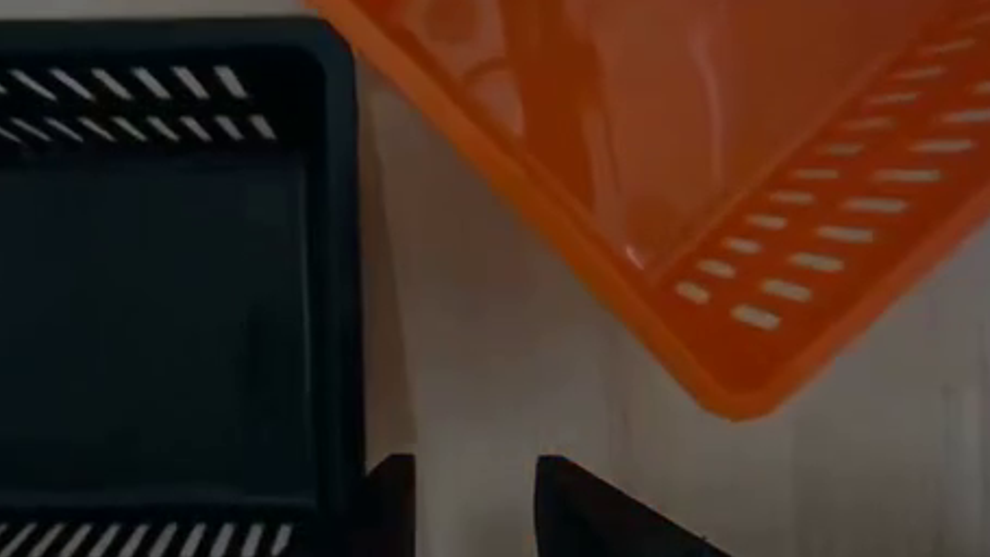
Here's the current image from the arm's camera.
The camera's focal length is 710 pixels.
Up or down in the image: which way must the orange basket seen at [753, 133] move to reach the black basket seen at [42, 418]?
down

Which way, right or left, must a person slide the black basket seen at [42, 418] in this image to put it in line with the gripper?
right

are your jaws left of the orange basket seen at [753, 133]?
yes

